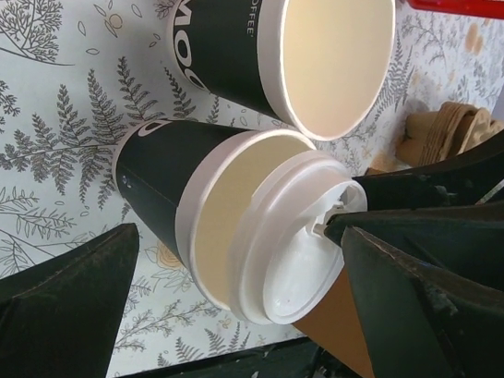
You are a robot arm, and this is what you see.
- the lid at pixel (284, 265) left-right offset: right: 0.019 m
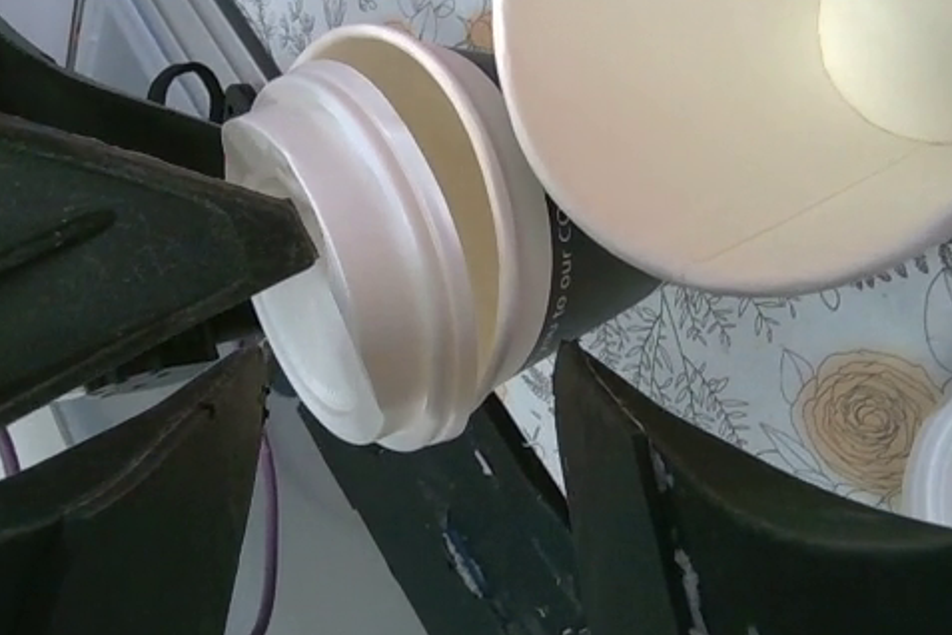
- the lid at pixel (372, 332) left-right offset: left: 0.007 m
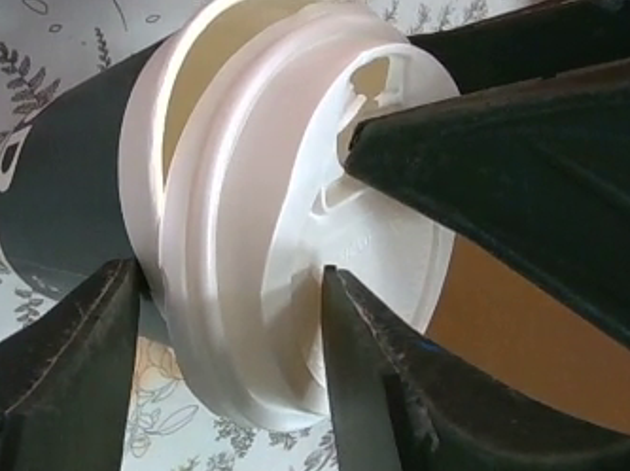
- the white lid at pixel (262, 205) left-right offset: right: 0.006 m
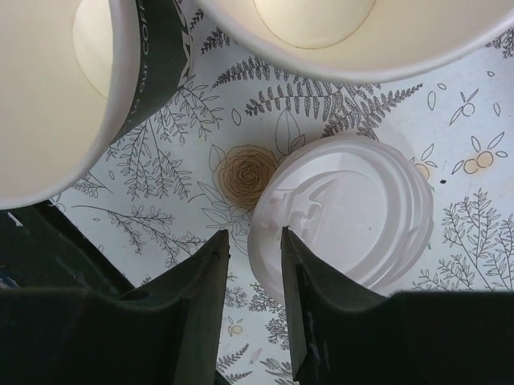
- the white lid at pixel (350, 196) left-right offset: right: 0.051 m
